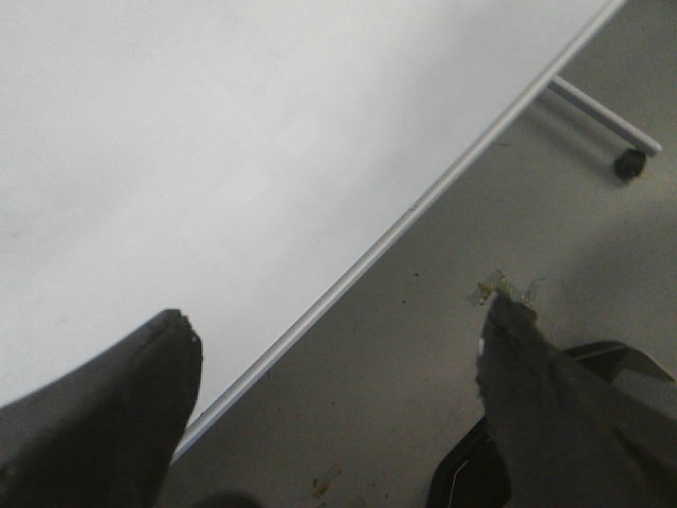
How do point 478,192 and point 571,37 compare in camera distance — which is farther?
point 478,192

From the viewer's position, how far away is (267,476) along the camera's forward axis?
105.9cm

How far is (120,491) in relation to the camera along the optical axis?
81 millimetres

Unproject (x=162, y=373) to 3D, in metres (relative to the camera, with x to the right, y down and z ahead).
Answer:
(-0.032, 0.026, 0.095)

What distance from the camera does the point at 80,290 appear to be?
0.34 meters

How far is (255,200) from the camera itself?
39.1cm

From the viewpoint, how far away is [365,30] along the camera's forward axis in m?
0.38

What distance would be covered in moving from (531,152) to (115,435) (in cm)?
127.4

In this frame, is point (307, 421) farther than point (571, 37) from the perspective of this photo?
Yes

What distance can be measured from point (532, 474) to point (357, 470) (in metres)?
1.05

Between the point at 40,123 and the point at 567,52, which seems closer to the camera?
the point at 40,123

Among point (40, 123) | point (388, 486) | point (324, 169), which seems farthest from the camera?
point (388, 486)

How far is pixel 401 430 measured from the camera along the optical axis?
3.485ft

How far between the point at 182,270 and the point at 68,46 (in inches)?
6.43

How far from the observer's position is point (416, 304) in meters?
1.15

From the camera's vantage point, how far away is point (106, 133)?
0.31 metres

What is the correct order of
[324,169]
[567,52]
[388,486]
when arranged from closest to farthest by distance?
1. [324,169]
2. [567,52]
3. [388,486]

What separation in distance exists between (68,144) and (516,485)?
295mm

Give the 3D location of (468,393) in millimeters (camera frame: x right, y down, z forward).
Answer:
(265, 335, 1074)

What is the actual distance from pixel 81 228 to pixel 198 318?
11.6cm

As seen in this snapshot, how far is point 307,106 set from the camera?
0.38m

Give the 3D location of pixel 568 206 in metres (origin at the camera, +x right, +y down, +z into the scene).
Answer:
(0.521, -0.053, 1.186)

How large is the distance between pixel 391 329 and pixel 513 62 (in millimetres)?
748
